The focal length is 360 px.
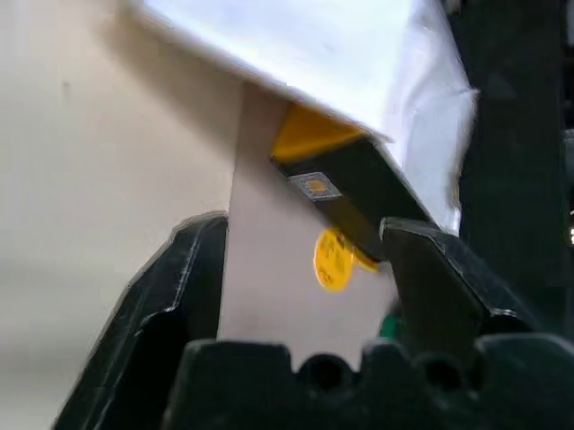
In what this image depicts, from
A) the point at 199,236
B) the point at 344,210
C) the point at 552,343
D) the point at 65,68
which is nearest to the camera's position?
the point at 552,343

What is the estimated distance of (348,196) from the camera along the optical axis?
186 mm

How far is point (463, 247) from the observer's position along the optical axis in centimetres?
7.4

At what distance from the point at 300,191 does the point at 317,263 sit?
0.156 feet

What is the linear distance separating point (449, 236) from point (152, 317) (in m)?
0.06

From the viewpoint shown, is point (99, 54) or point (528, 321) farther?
point (99, 54)

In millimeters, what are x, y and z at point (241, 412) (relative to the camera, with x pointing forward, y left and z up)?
(48, 6, -27)

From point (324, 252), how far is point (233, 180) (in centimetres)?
8.3

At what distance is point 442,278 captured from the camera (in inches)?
2.78

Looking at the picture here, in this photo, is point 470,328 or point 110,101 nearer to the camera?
point 470,328

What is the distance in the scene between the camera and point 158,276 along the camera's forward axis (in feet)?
0.22

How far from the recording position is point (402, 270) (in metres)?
0.09

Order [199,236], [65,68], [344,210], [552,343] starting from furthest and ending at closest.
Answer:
[344,210]
[65,68]
[199,236]
[552,343]

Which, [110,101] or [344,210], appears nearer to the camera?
[110,101]

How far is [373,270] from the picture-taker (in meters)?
0.27

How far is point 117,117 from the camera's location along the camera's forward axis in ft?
0.43

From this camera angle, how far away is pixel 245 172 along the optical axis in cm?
17.8

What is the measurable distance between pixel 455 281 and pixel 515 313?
1.1cm

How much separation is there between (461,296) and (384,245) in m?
0.04

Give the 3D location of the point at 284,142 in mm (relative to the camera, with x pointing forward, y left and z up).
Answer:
(182, -1, 37)

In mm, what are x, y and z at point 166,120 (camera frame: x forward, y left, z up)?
(145, 48, 39)

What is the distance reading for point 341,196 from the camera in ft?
0.62

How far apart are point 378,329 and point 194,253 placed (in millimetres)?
229
